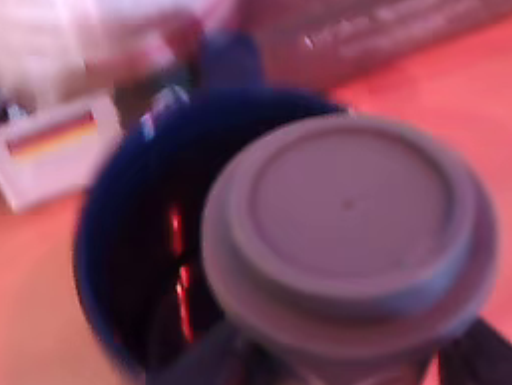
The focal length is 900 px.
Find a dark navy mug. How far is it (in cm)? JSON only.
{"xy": [148, 242], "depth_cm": 25.0}
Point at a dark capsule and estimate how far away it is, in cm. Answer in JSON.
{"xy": [349, 220], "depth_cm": 10.7}
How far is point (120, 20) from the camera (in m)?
0.245
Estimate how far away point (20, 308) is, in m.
0.288
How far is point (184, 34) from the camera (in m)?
0.266
